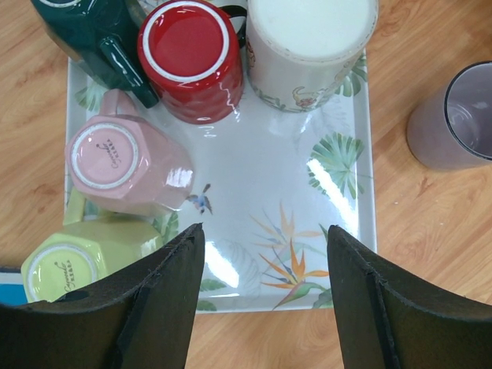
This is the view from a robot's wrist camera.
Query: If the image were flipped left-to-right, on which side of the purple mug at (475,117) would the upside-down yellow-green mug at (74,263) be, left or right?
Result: Right
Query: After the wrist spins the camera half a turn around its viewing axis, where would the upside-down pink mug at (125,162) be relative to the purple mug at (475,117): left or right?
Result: Right
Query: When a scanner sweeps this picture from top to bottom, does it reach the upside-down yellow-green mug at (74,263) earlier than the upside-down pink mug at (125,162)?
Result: No
